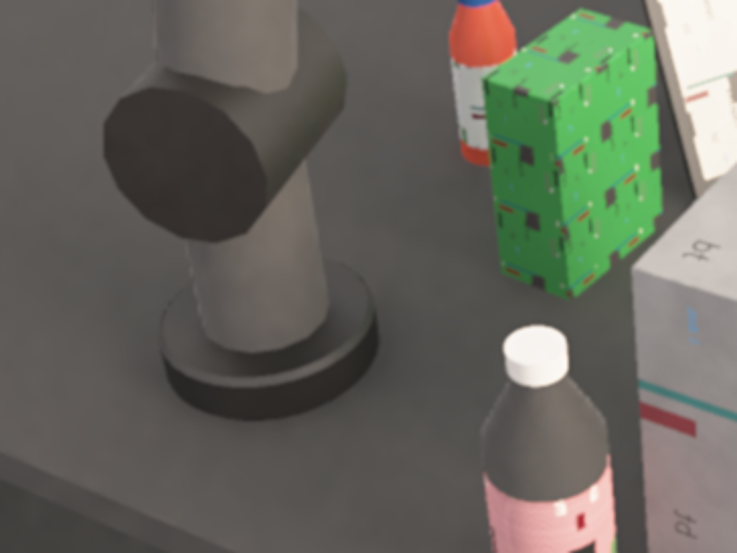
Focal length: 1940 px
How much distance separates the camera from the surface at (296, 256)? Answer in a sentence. The surface at (296, 256) appears at a camera distance of 1.21 m.
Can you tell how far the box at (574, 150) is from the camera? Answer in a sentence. The depth of the box at (574, 150) is 1.24 m.
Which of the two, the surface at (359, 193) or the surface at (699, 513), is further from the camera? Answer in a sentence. When the surface at (359, 193) and the surface at (699, 513) are compared by camera distance, the farther is the surface at (359, 193).
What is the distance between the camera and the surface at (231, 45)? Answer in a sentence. The depth of the surface at (231, 45) is 1.10 m.
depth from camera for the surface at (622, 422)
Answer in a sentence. The distance between the camera and the surface at (622, 422) comes out to 1.19 m.
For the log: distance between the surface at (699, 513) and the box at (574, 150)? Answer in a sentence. The vector from the surface at (699, 513) to the box at (574, 150) has a length of 0.30 m.
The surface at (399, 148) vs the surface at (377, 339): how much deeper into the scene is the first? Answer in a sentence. Along the optical axis, the surface at (399, 148) is offset behind the surface at (377, 339) by 0.21 m.
